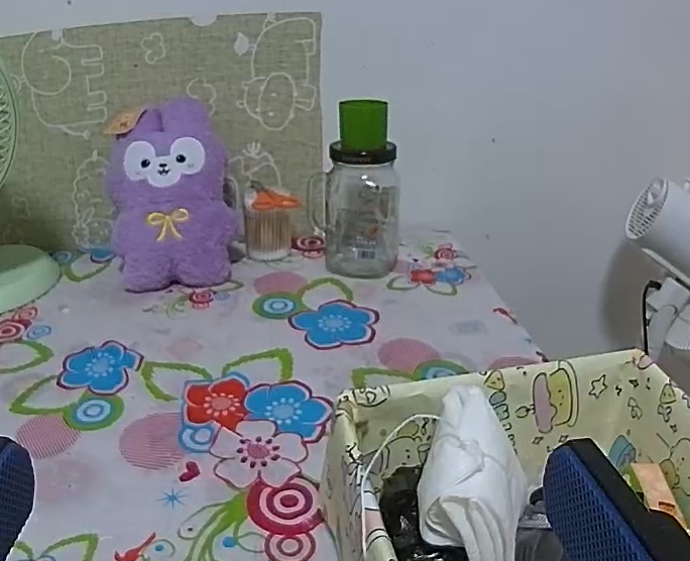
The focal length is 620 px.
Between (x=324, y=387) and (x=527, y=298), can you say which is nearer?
(x=324, y=387)

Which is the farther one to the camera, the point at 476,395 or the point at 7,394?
the point at 7,394

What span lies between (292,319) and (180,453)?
0.209m

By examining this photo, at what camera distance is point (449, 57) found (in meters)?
0.733

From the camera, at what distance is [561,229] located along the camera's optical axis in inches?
33.70

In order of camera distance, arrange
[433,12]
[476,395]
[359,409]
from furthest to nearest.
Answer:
1. [433,12]
2. [359,409]
3. [476,395]

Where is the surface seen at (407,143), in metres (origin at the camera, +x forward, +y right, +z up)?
(0.772, 0.080, 0.172)

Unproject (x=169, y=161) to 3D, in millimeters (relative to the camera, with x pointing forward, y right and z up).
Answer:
(644, -188, 128)

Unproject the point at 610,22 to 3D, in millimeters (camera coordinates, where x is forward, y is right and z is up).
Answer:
(742, 370, 346)

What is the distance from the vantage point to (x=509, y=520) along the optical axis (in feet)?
0.753

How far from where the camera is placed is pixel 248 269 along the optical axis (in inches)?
27.19

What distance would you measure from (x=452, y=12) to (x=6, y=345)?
63.1 cm

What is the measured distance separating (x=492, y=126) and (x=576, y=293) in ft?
0.979

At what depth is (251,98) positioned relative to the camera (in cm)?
71.8

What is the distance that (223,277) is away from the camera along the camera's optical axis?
2.165 feet

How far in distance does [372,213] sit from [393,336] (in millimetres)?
148

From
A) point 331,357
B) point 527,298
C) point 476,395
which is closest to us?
point 476,395

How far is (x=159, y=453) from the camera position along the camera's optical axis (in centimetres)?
41.0

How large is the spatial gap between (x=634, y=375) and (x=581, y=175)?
1.797 feet

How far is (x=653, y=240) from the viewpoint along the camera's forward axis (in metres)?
0.715

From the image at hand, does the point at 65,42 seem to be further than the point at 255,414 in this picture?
Yes

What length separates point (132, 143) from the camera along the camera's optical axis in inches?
25.62

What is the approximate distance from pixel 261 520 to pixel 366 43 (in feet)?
1.848
